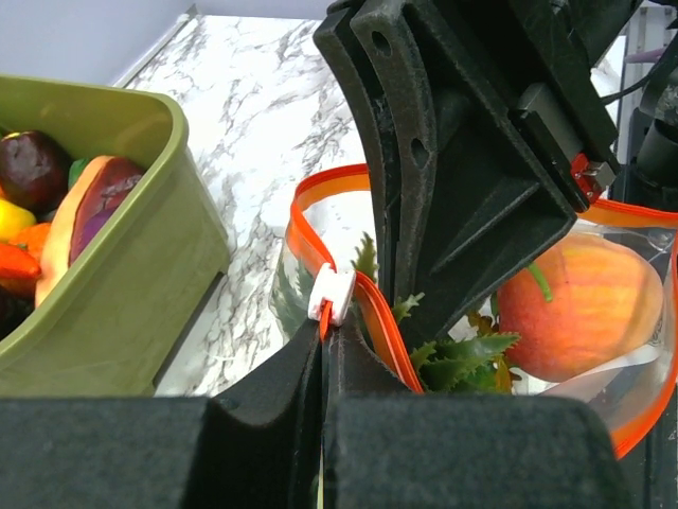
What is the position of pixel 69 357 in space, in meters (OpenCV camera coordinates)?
(-0.182, 0.070, 0.313)

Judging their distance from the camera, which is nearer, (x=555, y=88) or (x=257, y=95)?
(x=555, y=88)

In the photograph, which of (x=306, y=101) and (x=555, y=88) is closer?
(x=555, y=88)

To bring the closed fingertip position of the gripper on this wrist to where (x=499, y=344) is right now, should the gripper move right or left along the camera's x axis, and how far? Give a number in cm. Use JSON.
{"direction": "right", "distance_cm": 6.3}

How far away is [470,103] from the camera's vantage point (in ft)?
0.447

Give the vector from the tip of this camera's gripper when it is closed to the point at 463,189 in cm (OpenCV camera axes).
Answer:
(4.6, -4.3, 0.8)

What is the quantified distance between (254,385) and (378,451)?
0.186ft

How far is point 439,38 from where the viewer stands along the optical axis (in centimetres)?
12.2

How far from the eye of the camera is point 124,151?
486mm

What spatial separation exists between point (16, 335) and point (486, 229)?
10.66 inches

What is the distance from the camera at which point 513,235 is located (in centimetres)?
16.8

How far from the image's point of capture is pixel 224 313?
0.457m

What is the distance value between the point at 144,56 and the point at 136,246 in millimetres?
597

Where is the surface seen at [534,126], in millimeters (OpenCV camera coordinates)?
(59, -39, 137)

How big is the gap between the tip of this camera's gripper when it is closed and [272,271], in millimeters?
333

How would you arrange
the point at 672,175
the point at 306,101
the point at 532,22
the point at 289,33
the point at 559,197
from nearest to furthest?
the point at 532,22, the point at 559,197, the point at 672,175, the point at 306,101, the point at 289,33

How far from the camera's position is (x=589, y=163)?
0.151 meters

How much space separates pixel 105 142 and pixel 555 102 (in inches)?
18.63

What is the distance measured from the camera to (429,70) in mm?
134

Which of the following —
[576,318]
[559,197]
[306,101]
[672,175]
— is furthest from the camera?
[306,101]

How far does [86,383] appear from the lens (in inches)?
13.37

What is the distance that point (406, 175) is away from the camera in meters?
0.149

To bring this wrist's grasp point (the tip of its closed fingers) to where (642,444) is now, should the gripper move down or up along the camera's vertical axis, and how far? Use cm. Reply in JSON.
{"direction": "down", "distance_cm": 12.0}

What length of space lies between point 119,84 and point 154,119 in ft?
1.392

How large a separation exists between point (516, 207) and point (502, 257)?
23 millimetres

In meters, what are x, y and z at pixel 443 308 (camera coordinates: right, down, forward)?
(0.039, 0.020, 0.168)

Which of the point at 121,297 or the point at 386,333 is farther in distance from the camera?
the point at 121,297
